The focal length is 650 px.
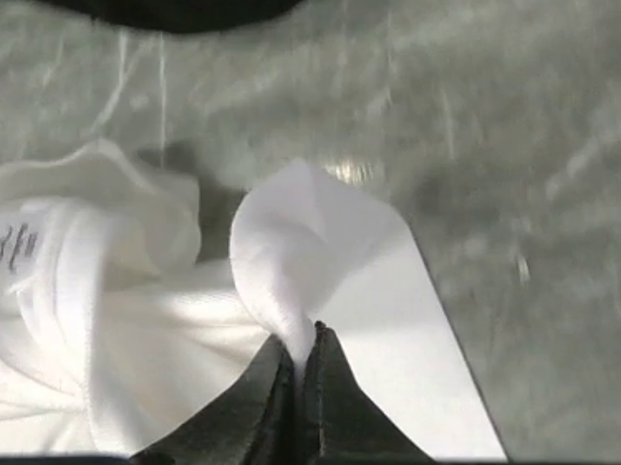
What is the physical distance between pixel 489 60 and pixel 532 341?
0.106m

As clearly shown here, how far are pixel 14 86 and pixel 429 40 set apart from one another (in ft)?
0.634

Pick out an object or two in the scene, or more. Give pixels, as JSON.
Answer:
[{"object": "neck label", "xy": [0, 242]}]

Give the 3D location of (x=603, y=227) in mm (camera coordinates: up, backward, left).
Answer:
(2, -232, -106)

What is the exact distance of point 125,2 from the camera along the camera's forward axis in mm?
215

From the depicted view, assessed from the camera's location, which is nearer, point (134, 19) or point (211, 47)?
point (134, 19)

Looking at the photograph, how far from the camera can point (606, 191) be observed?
0.231 metres

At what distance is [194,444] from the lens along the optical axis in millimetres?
80

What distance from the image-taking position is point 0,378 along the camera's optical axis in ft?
0.703

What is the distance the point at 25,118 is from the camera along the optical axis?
12.12 inches

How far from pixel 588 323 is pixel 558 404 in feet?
0.109

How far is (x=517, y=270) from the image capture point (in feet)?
0.795

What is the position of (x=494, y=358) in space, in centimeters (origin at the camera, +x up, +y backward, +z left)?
(-4.8, -24.7, -7.1)

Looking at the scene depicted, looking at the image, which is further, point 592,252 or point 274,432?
point 592,252

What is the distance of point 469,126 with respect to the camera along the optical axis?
244 millimetres

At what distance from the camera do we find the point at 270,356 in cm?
12.0

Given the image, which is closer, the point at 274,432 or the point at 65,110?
the point at 274,432

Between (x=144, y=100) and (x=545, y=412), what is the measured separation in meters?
0.210
